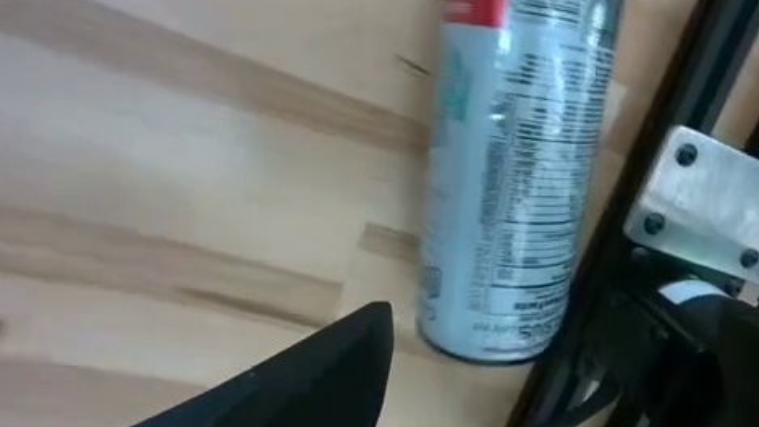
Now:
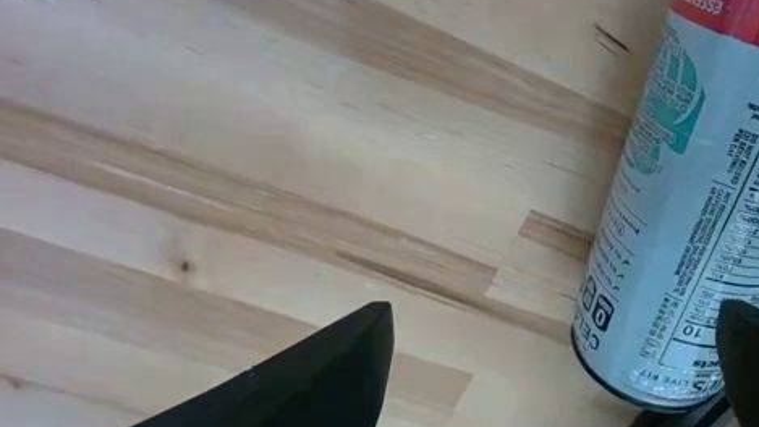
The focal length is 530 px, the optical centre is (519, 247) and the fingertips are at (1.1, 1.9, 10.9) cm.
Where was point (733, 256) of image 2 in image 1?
[521, 197]
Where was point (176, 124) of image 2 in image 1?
out of view
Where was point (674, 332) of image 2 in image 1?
[491, 278]
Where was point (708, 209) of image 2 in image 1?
[490, 161]
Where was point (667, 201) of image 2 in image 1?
[460, 162]
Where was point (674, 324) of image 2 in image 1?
[490, 270]
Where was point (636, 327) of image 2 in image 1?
[462, 284]
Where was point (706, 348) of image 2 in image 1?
[522, 289]
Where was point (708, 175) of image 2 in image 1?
[484, 132]
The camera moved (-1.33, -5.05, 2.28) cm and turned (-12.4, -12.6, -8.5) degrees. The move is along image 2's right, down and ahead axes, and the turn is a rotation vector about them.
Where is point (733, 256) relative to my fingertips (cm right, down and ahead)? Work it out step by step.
Match in image 1: (521, 197)
Lens distortion: small
Corrected for the turn = (521, 197) rotated by (12.4, 12.6, 8.5) degrees = (659, 84)
Parallax in y = 84 − 256 = -172 px
Pixels from centre = 84 − 247 = -163 px
Depth = (focal length × move down − pixels from centre × move ahead) / parallax = (530 × (-5.05) − (-163) × 2.28) / (-172) = (-2676.5 − (-371.64)) / (-172) = -2304.86 / (-172) = 13.4 cm
Right of the camera = (x − centre x) × depth / focal length = (733 − 519) × 13.4 / 530 = 5.4 cm
Down from the camera = (y − centre y) × depth / focal length = (256 − 247) × 13.4 / 530 = 0.2 cm
From the fingertips = (right, down, depth) − fingertips = (5.4, 0.2, 13.4) − (1.1, 1.9, 10.9) = (4.3, -1.7, 2.5) cm
Would the fingertips close on that exact spot? no
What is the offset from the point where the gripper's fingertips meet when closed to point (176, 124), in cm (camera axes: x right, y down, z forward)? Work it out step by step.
Match in image 1: out of view, so can't triangulate
Depth by eye ≈ 18.0 cm
Right of the camera ≈ -11.8 cm
Down from the camera ≈ -4.2 cm
From the fingertips = (right, down, depth) − fingertips = (-11.8, -4.2, 18.0) − (1.1, 1.9, 10.9) = (-12.9, -6.1, 7.1) cm
Would the fingertips close on that exact spot? no
